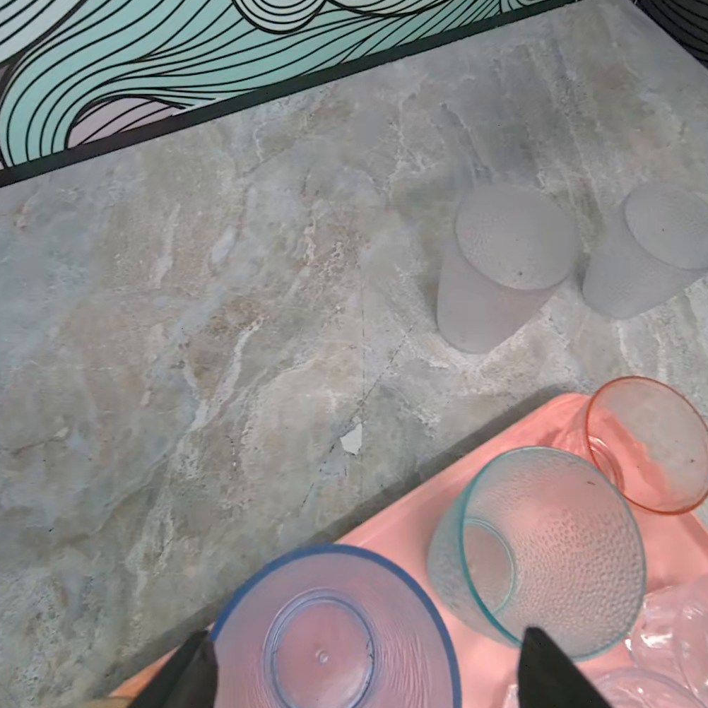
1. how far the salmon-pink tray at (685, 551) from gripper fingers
12.6 inches from the fingertips.
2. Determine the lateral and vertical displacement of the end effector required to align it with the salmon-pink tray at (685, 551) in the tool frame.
Shift 8.5 inches right and 6.3 inches down.
